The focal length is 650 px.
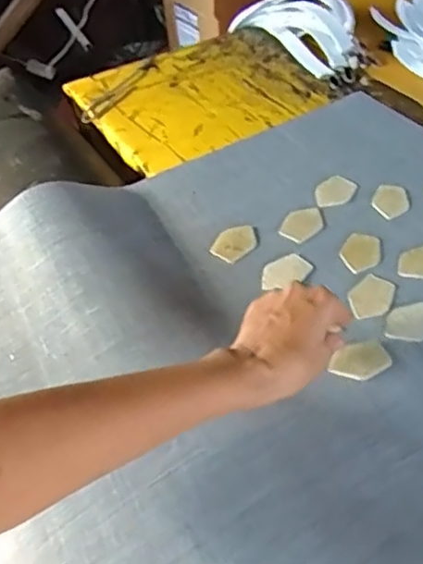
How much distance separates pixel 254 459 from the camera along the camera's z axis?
47.6cm

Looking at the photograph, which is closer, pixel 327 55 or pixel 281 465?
pixel 281 465

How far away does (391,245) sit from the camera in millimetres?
671

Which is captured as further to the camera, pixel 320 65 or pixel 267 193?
pixel 320 65

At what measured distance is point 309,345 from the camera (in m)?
0.457

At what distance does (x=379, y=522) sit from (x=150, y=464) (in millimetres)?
167

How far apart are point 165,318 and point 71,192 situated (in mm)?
211

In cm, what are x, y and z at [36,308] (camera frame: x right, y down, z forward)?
(-15.6, 2.3, 59.7)

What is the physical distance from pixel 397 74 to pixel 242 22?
28.9 cm

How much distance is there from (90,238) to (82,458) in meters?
0.304

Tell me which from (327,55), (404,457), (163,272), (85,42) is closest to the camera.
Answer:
(404,457)

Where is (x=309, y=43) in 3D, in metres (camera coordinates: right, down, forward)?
(0.151, -0.367, 0.977)

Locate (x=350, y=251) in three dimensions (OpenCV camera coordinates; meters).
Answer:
(0.144, -0.032, 0.668)

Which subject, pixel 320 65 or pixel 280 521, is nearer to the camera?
pixel 280 521

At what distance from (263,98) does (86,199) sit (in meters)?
0.328

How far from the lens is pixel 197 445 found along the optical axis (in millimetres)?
484

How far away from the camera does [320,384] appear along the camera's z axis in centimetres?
54.4

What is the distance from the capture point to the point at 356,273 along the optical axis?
647 mm

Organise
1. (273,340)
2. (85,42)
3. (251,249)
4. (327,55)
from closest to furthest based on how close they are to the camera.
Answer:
(273,340), (251,249), (327,55), (85,42)

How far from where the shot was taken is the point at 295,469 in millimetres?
477

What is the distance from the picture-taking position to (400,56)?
3.066ft

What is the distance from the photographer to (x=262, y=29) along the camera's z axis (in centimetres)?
104.9

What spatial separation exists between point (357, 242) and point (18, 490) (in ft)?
1.427
